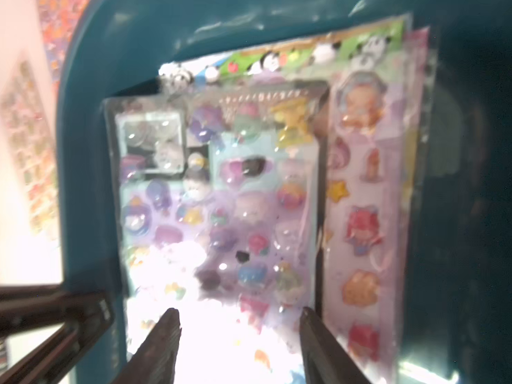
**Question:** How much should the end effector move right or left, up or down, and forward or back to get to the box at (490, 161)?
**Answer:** Right by 8.7 cm, up by 6.0 cm, forward by 1.4 cm

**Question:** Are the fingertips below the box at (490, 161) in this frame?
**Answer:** Yes

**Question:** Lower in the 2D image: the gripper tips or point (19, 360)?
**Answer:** Point (19, 360)

